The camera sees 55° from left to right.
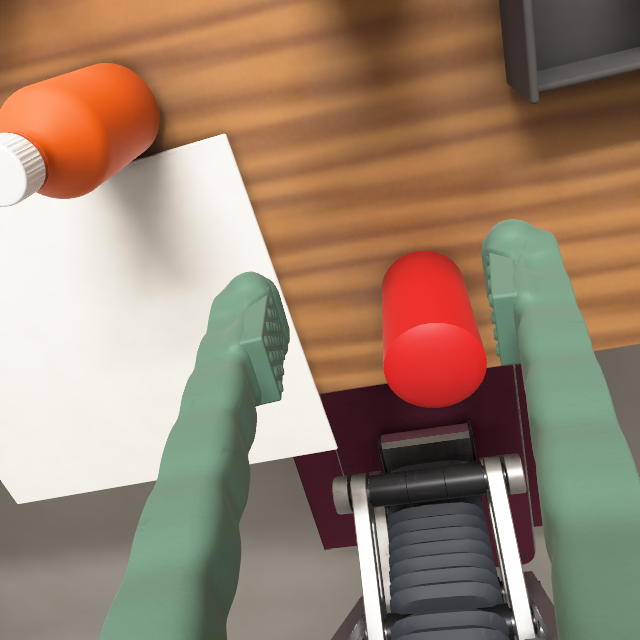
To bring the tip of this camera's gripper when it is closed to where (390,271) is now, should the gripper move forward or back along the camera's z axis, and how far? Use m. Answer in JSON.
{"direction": "forward", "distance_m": 0.205}

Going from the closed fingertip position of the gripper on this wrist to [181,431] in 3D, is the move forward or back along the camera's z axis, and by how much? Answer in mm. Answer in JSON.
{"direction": "back", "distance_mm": 59}

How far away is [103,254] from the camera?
39.2 cm

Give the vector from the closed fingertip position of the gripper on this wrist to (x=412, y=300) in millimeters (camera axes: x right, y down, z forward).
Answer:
(32, -2, 152)

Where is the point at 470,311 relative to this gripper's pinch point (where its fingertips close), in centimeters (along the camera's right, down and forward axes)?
(6.4, 0.4, 15.7)

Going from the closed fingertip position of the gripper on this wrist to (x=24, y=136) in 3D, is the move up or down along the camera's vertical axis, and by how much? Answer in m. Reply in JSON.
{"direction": "up", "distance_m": 0.066}

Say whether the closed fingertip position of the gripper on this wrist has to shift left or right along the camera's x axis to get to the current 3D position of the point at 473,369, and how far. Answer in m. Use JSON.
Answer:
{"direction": "right", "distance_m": 0.059}

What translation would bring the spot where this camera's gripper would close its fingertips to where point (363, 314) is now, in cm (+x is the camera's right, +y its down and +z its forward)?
(1.1, 0.5, 22.9)

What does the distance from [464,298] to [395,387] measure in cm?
6.5

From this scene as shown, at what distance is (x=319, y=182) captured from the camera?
361 millimetres

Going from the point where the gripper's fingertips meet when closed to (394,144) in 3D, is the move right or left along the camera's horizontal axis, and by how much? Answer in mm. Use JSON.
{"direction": "right", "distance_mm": 25}

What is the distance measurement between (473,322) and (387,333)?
0.045 meters

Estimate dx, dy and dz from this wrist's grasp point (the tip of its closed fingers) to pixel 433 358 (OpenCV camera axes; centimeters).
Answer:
(3.9, 2.7, 13.0)

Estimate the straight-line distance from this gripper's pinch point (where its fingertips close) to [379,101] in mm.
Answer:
199

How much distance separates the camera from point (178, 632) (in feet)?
0.239

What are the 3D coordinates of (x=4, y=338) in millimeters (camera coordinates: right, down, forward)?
(-222, 13, 430)

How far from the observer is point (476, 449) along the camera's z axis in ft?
3.443

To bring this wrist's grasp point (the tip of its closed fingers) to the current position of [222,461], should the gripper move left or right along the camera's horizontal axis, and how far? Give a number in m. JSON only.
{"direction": "left", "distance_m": 0.034}

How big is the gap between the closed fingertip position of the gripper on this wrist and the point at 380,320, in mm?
232

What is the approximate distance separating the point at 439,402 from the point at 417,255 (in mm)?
99
